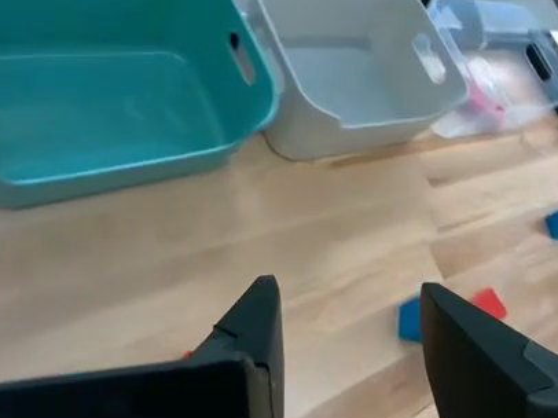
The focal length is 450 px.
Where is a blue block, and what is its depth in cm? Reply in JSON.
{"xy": [410, 311], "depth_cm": 37.9}
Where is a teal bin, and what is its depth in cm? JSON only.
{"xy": [88, 81], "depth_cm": 32.9}
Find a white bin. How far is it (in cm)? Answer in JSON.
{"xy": [348, 36], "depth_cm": 46.4}
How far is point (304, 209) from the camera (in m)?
0.382
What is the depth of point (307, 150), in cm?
38.0
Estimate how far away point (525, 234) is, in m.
0.520
